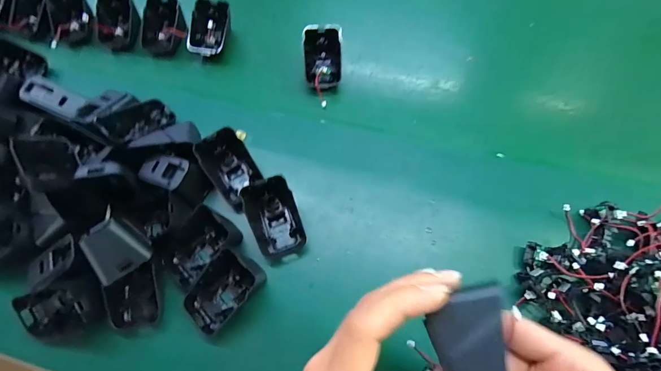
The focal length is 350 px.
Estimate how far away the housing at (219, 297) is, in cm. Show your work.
Edge pixels: (253, 260), (194, 322)
Physical size ≈ 7.4 cm
Size in the image = √((253 − 194)² + (322 − 260)²) = 86 px
Distance = focal length × physical size ÷ size in the image = 350 × 7.4 ÷ 86 = 30.1 cm
